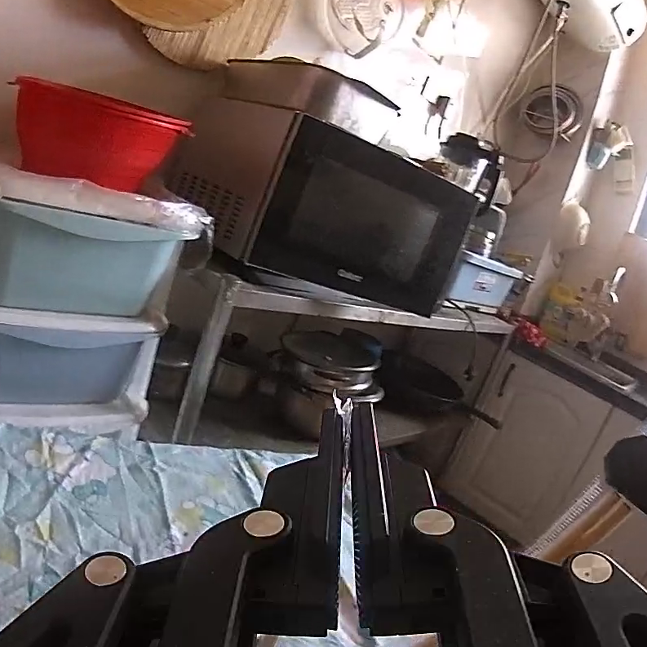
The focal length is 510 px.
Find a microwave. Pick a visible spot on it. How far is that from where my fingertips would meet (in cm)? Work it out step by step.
Where the fingertips would meet: pixel (335, 438), depth: about 13.1 cm
Microwave: pixel (308, 201), depth: about 78.3 cm
Forward = object depth - fingertip depth = 78.3 - 13.1 = 65.2 cm
Right of the fingertips: about -4.4 cm
Down from the fingertips: about -20.2 cm
Total distance = sqrt(forward^2 + right^2 + down^2) = sqrt(65.2^2 + (-4.4)^2 + (-20.2)^2) = 68.4 cm
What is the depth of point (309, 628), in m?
0.064
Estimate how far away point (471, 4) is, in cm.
140.7
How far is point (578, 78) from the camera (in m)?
1.704
